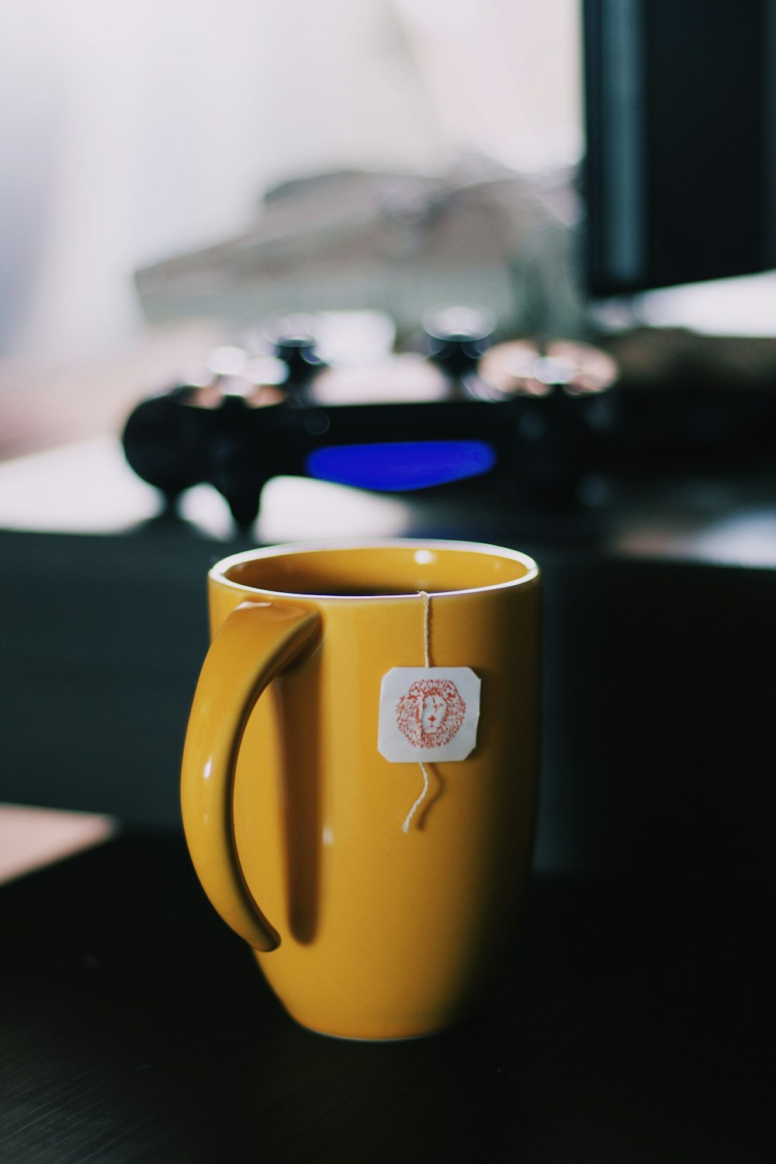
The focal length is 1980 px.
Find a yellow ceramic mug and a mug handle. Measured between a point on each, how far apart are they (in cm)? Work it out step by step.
Yellow ceramic mug: pixel (349, 814), depth ≈ 47.0 cm
Mug handle: pixel (218, 749), depth ≈ 44.9 cm
Offset in the image plane ≈ 3.4 cm
Depth offset = 47.0 - 44.9 = 2.1 cm
Straight-line distance = √(offset in the image plane² + depth offset²) = √(3.4² + 2.1²) = 4.0 cm
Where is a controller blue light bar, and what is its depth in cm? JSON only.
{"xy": [400, 463], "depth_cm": 69.3}
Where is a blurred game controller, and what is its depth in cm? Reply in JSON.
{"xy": [381, 412], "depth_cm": 67.8}
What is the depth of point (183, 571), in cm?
61.3
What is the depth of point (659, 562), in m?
0.564
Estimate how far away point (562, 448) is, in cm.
64.7
